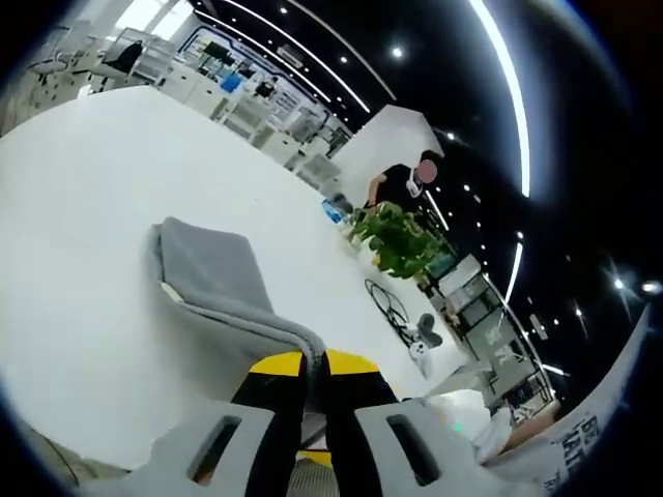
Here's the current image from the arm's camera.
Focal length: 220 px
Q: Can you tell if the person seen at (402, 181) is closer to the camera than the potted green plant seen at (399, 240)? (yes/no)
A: No
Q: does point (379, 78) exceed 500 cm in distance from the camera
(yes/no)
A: No
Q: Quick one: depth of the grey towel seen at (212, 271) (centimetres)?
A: 27.6 cm
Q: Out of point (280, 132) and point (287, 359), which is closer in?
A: Point (287, 359)
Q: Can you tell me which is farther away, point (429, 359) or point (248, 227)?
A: Point (429, 359)
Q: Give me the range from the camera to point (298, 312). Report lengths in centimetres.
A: 39.4 cm
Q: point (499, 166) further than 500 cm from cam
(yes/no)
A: No
